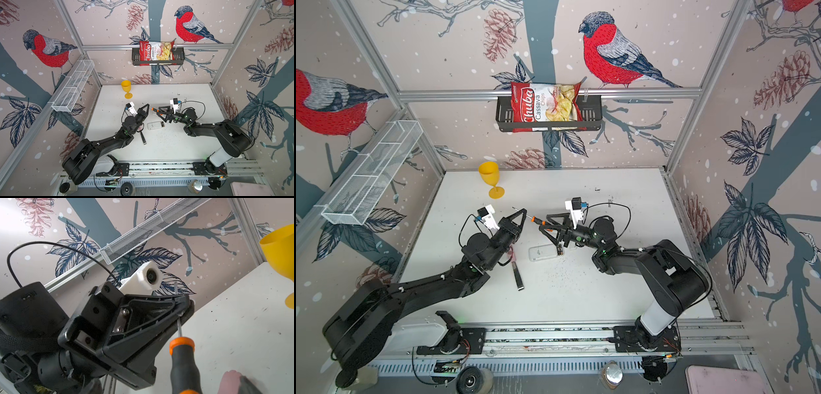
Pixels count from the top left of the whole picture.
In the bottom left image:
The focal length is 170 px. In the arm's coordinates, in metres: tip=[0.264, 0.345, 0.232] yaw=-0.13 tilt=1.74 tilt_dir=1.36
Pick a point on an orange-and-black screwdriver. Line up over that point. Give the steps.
Orange-and-black screwdriver: at (184, 376)
Going straight down, the gripper lands at: (173, 393)
Offset right in the picture ≈ 0.008 m
Offset up in the picture ≈ 0.007 m
Picture right, in the arm's axes = (cos(yaw), sin(yaw)) = (cos(-0.13), sin(-0.13)) = (0.992, -0.130)
Picture up, in the arm's axes = (-sin(yaw), cos(yaw)) = (0.130, 0.992)
Move = offset right × picture right + offset up × picture up = 0.008 × (0.992, -0.130) + 0.007 × (0.130, 0.992) = (0.009, 0.006) m
Goal = tip + move = (0.264, 0.345) + (0.009, 0.006) = (0.273, 0.351) m
Length of the move = √(0.009² + 0.006²) = 0.011 m
Lined up before the move (within 0.02 m)? 0.011 < 0.02, so yes
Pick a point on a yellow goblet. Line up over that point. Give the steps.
Yellow goblet: at (288, 254)
Going straight down, the gripper lands at: (173, 393)
Offset right in the picture ≈ 0.235 m
Offset up in the picture ≈ 0.276 m
Picture right, in the arm's axes = (cos(yaw), sin(yaw)) = (cos(-0.13), sin(-0.13)) = (0.992, -0.130)
Picture up, in the arm's axes = (-sin(yaw), cos(yaw)) = (0.130, 0.992)
Move = offset right × picture right + offset up × picture up = 0.235 × (0.992, -0.130) + 0.276 × (0.130, 0.992) = (0.269, 0.243) m
Goal = tip + move = (0.264, 0.345) + (0.269, 0.243) = (0.533, 0.588) m
Length of the move = √(0.269² + 0.243²) = 0.363 m
Lined up before the move (within 0.02 m)? 0.363 ≥ 0.02, so no
